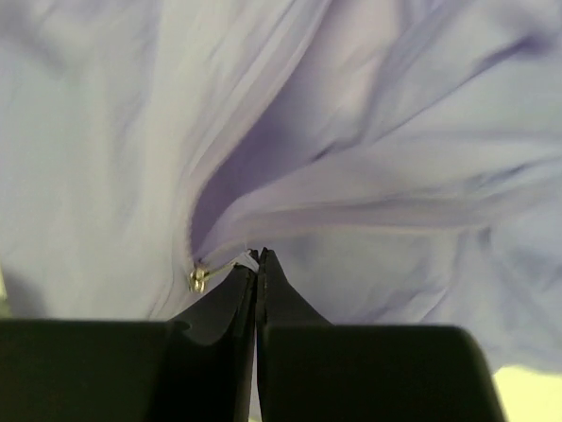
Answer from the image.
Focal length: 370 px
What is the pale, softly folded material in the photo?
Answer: It is a piece of fabric.
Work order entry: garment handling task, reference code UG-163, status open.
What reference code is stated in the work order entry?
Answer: The reference code stated in the entry is UG-163.
What's the z-distance of the jacket at (x=399, y=175) from the camera in centimetres? Format: JSON
Answer: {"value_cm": 21.6}
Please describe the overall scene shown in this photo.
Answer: A pale, whitish-lavender piece of fabric with soft folds fills most of the view. At the bottom, the dark jaws of a gripper meet beside a small, shiny, gold-coloured metal piece on the fabric. A pale yellowish surface is visible at the lower right corner.
Find the distance between the small metal slider at (x=197, y=280) and the camera. Measure in centimetres. Format: JSON
Answer: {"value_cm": 27.5}
How far from the small metal slider at (x=197, y=280) is the jacket at (x=399, y=175) in centimetres? Format: JSON
Answer: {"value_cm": 16.1}
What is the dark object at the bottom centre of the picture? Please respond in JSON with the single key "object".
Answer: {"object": "gripper jaws"}
